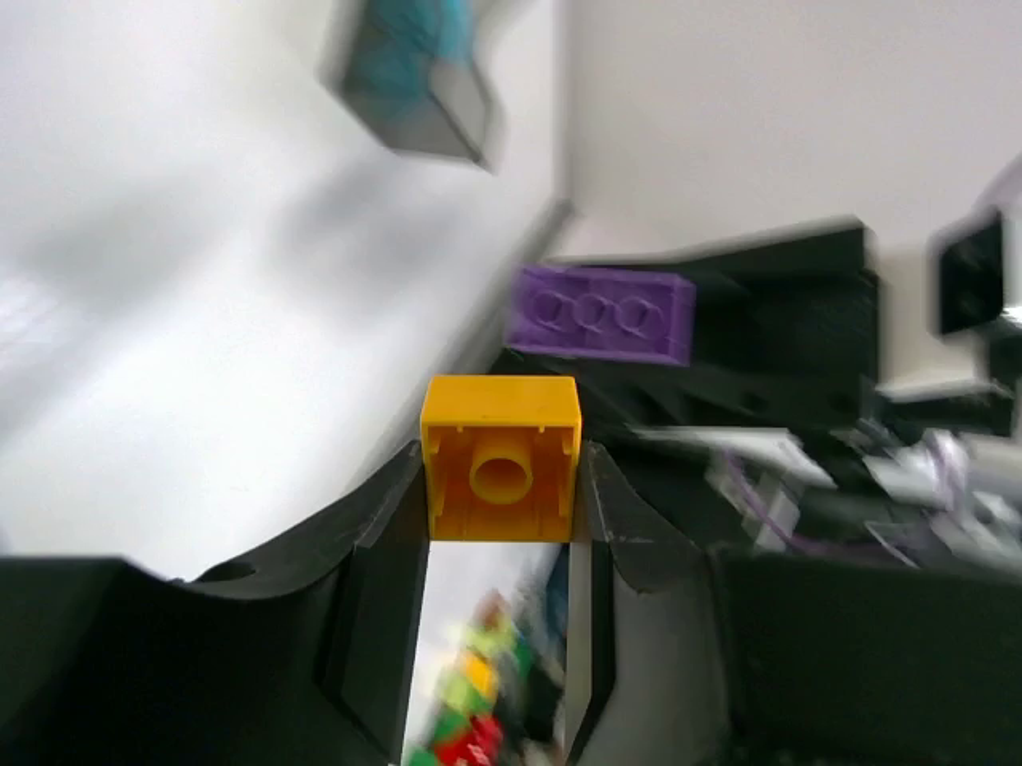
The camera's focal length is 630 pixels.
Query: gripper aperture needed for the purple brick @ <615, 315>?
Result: Just about 0.033 m.
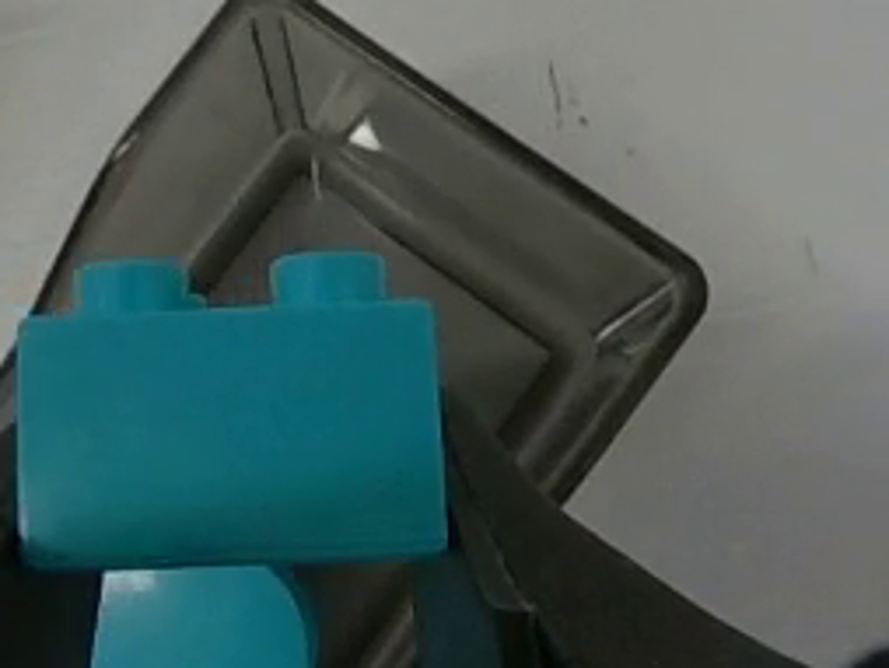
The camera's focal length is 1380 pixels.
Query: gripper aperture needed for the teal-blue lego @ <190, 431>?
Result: Just about 0.019 m.
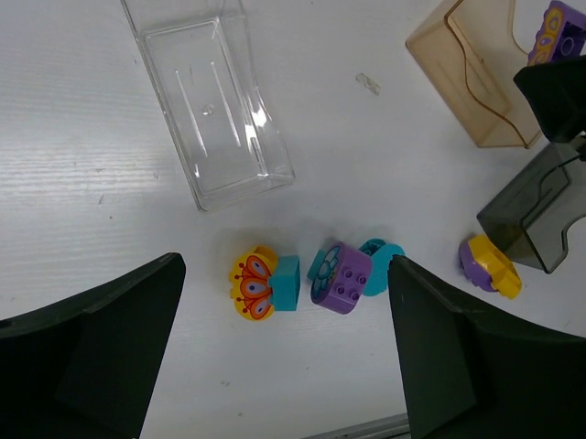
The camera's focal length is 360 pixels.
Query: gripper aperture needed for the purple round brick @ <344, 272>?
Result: Just about 0.047 m.
